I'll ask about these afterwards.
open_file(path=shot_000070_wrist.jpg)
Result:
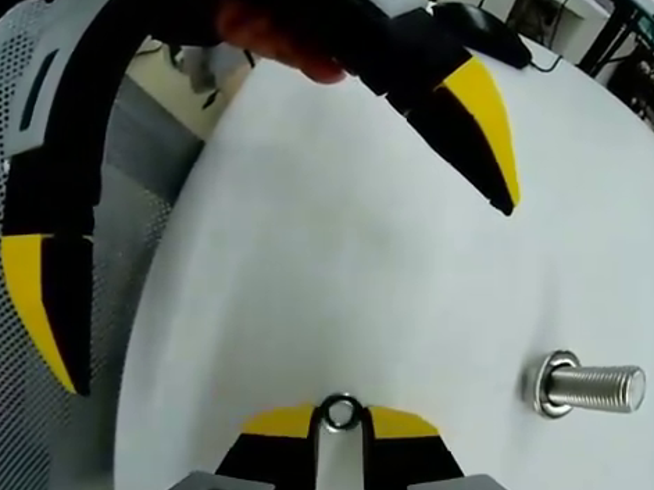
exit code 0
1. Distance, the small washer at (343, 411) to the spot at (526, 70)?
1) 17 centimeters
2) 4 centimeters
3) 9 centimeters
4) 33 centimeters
4
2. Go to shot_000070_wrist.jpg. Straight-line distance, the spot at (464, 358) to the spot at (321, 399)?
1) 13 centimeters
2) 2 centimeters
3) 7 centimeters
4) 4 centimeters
3
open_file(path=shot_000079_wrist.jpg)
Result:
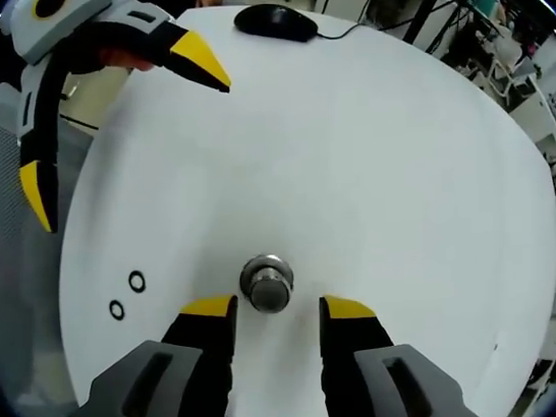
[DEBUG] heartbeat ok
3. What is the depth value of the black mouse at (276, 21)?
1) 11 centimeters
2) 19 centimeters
2
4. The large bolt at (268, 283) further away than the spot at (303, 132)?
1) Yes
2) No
2
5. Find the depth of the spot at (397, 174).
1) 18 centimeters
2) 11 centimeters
1
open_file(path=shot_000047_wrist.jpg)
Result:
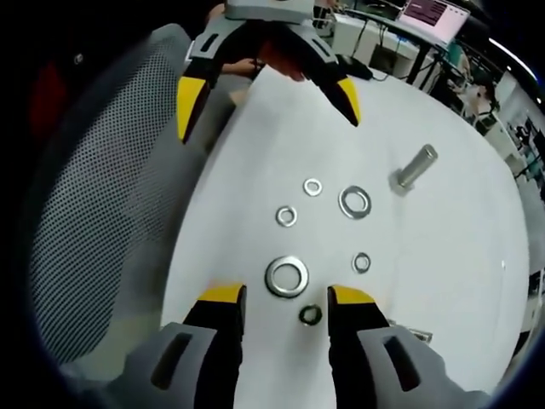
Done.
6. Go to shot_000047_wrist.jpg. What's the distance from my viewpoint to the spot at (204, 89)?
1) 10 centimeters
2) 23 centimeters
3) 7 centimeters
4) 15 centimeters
1
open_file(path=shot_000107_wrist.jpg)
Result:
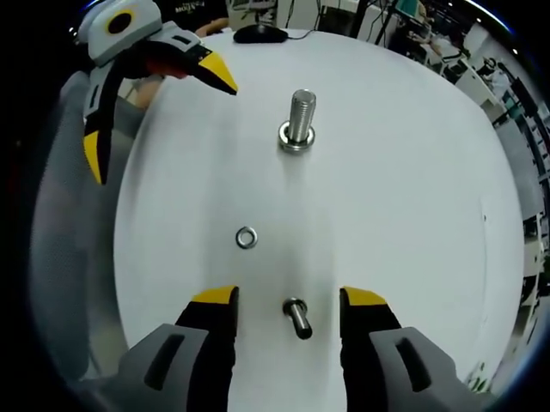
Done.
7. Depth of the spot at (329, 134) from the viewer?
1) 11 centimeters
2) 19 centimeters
2
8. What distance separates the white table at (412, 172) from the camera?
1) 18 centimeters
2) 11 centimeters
1
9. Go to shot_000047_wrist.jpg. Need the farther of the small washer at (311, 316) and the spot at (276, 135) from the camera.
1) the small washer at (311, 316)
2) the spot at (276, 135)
2
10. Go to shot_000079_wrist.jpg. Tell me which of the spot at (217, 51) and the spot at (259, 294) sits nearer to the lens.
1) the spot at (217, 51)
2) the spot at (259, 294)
2
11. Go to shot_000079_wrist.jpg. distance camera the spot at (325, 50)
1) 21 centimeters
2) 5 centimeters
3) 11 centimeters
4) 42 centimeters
1
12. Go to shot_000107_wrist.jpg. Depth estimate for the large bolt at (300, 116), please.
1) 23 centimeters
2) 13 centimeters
2
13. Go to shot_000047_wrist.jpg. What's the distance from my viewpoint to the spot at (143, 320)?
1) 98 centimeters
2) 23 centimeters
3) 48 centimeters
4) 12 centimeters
4
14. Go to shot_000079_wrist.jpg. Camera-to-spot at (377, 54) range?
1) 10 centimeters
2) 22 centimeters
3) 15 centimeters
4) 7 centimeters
2
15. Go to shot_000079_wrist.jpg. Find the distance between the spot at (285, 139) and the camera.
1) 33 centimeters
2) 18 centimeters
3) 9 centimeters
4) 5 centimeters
2
